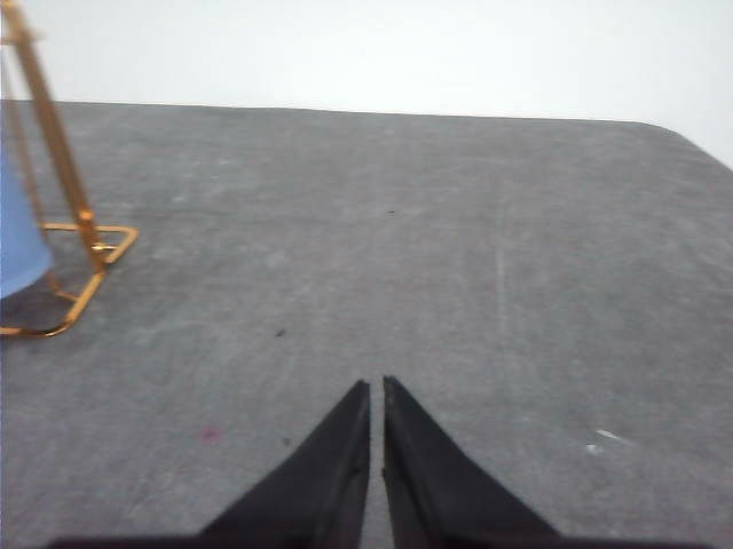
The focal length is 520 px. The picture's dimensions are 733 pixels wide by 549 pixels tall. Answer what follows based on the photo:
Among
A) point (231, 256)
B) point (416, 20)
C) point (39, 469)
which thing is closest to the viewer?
point (39, 469)

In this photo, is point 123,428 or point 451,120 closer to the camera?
point 123,428

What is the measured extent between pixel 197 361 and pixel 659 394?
9.91 inches

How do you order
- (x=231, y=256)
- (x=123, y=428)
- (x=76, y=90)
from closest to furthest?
1. (x=123, y=428)
2. (x=231, y=256)
3. (x=76, y=90)

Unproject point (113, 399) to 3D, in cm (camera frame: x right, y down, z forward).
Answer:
(-13.2, 6.4, 26.2)

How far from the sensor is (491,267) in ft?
1.246

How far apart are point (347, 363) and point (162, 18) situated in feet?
1.761

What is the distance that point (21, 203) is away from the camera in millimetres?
275

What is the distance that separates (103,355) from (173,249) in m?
0.113

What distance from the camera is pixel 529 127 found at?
65.9cm

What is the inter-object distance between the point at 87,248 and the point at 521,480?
29.2 centimetres

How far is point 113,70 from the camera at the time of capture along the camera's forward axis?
65.3 centimetres

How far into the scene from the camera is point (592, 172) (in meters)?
0.541

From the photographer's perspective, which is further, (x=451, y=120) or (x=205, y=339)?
(x=451, y=120)

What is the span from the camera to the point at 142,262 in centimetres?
36.7

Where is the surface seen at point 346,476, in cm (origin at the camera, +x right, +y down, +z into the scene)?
(-0.5, 3.2, 8.2)

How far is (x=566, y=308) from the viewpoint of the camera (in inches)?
13.42

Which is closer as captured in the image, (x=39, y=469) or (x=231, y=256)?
(x=39, y=469)

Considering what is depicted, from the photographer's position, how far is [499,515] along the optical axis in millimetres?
71

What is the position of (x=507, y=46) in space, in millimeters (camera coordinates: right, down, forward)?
(158, -273, 625)

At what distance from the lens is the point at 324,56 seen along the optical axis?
0.638 metres

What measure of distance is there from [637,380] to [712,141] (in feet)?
1.779

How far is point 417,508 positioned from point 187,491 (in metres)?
0.180
